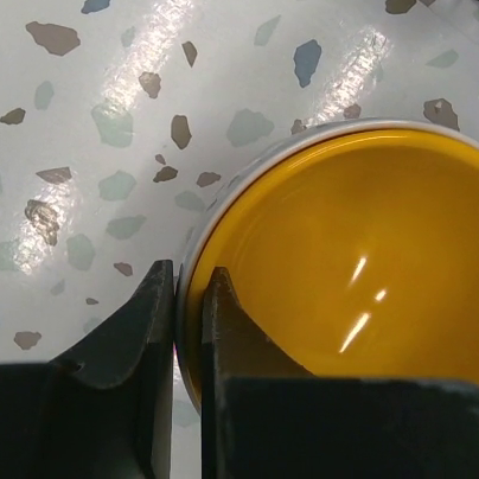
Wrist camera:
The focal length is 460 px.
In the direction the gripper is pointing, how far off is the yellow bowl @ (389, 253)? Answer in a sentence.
Looking down the gripper's axis, the fingertips are behind the yellow bowl @ (389, 253) by 15 millimetres.
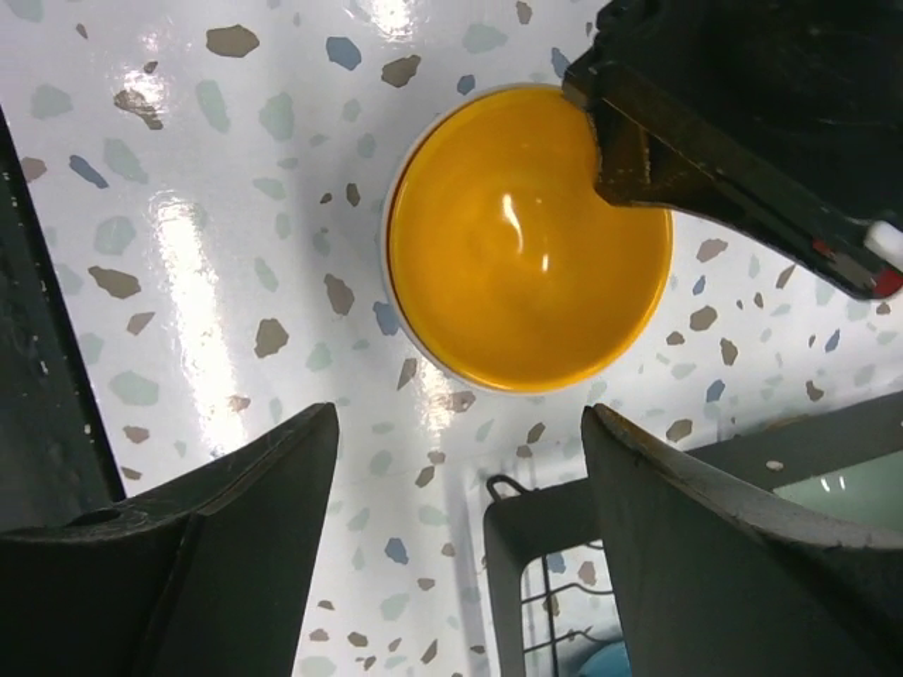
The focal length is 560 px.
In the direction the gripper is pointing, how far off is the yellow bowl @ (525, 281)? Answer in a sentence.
Looking down the gripper's axis, the fingertips are behind the yellow bowl @ (525, 281) by 100 millimetres.
